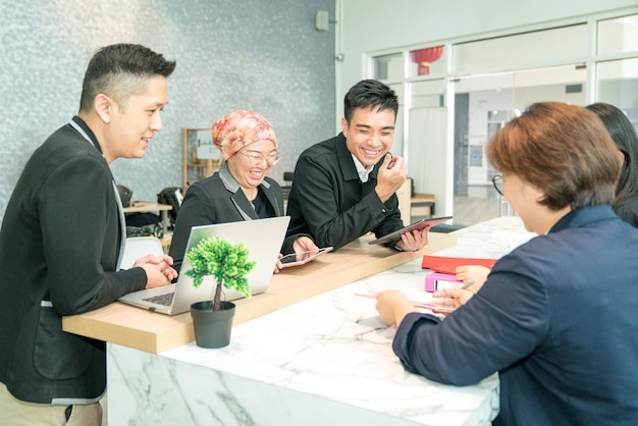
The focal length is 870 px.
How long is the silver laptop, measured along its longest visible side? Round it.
0.4 m

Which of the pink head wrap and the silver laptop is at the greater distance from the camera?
The pink head wrap

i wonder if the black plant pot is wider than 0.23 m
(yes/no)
No

